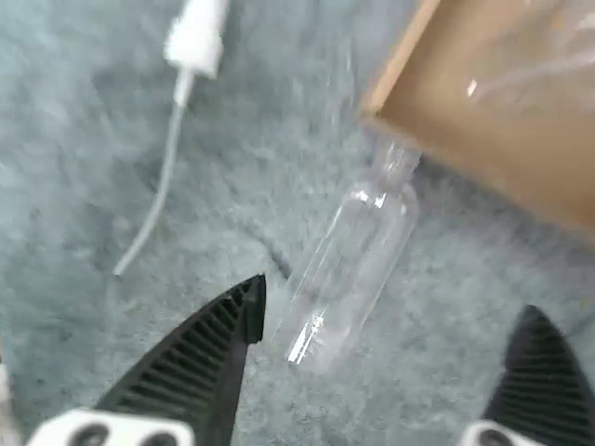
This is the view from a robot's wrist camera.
Judging by eye, the spot at <458, 386> is 230 mm from the camera.
In terms of distance to the camera, between the spot at <210, 354> and the cardboard box at <484, 122> the larger belongs to the cardboard box at <484, 122>.
The segment joining the cardboard box at <484, 122> and the uncapped bottle at <358, 265> has a length of 97 mm.
The scene depth at the uncapped bottle at <358, 265> is 221 mm.
distance from the spot at <458, 386> to the spot at <460, 216> is roughly 95 mm
In this image, the depth of the spot at <573, 214> is roughly 215 mm.
